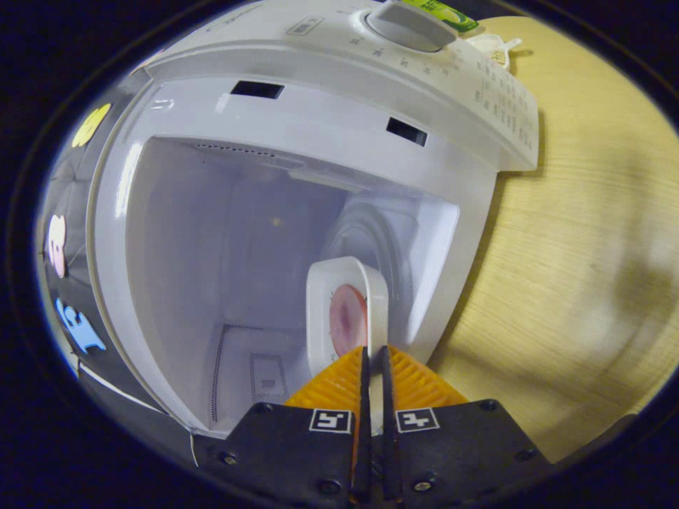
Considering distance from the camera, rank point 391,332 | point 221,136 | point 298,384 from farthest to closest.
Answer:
point 298,384 → point 391,332 → point 221,136

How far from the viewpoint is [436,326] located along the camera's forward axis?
154mm

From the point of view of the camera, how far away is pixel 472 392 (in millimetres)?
130

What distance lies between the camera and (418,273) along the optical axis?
0.518ft

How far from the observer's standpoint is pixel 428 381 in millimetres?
89

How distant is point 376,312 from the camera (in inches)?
5.41

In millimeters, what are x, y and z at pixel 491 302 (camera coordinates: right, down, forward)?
(114, 41, 141)

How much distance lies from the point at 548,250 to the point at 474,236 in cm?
5.6

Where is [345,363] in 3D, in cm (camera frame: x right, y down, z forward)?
(0.2, 7.1, 11.8)

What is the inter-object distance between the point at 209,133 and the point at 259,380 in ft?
1.116

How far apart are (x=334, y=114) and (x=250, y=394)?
13.81 inches

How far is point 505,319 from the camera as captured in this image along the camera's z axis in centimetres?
12.6

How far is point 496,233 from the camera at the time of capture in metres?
0.146

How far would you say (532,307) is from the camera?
10.7cm

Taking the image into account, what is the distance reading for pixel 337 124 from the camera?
9.5cm

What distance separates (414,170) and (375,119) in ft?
0.129

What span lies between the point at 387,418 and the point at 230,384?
28.8 centimetres

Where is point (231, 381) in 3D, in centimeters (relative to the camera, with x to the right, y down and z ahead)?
(-16.3, 20.3, 25.3)

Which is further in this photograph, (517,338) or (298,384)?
(298,384)

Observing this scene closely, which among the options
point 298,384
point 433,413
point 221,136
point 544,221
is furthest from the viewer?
point 298,384

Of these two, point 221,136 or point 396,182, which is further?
point 396,182
